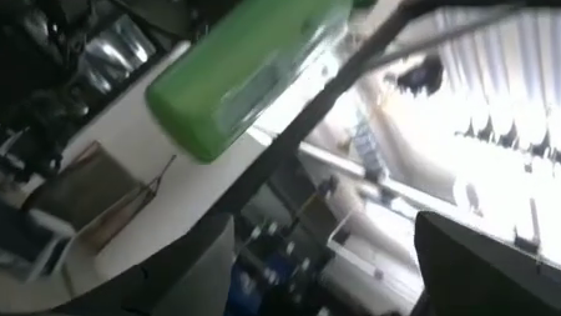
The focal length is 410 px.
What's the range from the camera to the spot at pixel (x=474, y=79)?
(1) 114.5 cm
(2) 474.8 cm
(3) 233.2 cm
3
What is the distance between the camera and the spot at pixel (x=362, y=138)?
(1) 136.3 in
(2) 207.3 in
1
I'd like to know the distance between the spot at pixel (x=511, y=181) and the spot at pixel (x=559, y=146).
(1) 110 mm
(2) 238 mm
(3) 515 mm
3
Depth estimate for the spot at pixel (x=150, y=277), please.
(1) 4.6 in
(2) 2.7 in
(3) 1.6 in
2
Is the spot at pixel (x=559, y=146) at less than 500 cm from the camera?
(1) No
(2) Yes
2
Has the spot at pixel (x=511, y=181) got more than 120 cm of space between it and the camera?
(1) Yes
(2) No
1
